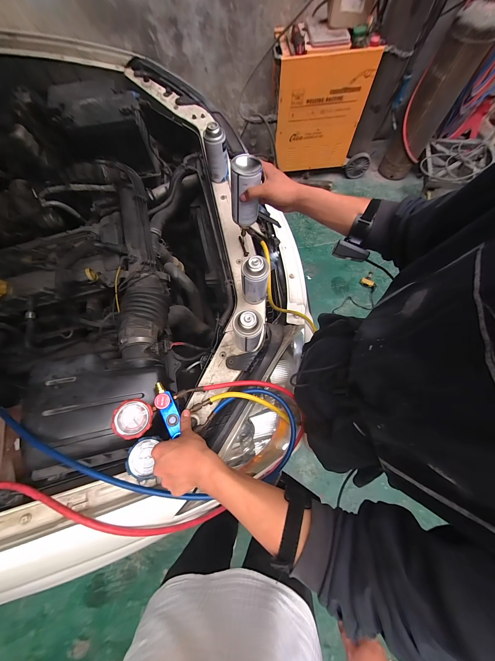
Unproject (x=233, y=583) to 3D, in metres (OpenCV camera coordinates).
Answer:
(-0.031, 0.557, 0.496)

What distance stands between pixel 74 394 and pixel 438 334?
0.614 metres

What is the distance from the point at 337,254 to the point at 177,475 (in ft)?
1.687

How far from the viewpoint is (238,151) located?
108.5cm

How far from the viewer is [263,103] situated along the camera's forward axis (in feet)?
6.811

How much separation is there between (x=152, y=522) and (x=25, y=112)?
1.517 m

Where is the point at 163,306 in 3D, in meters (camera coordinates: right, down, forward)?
(-0.236, -0.068, 0.635)

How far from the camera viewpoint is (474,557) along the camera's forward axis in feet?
0.601

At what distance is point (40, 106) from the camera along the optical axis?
3.151 ft

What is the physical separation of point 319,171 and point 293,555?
9.063 ft

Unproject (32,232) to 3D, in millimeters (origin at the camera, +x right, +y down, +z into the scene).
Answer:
(-721, -329, 755)

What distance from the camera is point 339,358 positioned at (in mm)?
426

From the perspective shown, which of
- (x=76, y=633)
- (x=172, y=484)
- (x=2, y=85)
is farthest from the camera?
(x=76, y=633)

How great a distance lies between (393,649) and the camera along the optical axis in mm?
198

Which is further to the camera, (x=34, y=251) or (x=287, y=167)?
(x=287, y=167)

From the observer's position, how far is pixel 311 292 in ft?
5.679

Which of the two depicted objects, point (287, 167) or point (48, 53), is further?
point (287, 167)

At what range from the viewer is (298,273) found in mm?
899

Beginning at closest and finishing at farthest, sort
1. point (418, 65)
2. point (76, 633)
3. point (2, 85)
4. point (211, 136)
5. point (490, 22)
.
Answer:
point (211, 136) < point (2, 85) < point (76, 633) < point (490, 22) < point (418, 65)

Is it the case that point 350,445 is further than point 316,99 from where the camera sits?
No

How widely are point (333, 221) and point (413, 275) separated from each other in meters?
0.221

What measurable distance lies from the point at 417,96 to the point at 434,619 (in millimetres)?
2711

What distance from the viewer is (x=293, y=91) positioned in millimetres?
1619
